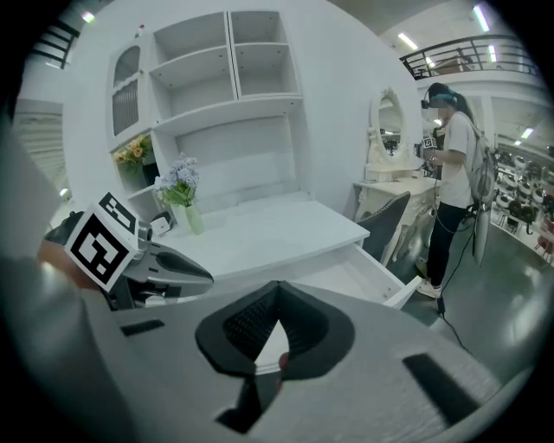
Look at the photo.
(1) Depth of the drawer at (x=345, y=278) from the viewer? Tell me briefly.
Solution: The camera is 37.4 cm from the drawer at (x=345, y=278).
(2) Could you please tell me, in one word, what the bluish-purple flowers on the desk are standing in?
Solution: Vase
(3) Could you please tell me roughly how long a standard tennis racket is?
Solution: A standard adult tennis racket is about 27 inches, or roughly 69 centimetres, long.
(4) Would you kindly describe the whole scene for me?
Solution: This is a wide-angle view from a gripper-mounted camera, facing white furniture with open shelves and a desktop in a large indoor space. Flowers stand at the left, along with another gripper device carrying black-and-white square markers. On the right, someone wearing a headset and a backpack stands by a white dressing table with a mirror, and an upper level with railings is visible behind.
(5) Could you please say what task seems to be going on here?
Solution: Handling items at a desk with hand-held grippers, perhaps using its open drawer.
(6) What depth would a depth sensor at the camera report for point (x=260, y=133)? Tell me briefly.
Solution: The camera is 70.7 cm from point (x=260, y=133).
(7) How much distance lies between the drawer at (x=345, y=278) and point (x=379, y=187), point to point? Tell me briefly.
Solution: About 76.4 cm apart.
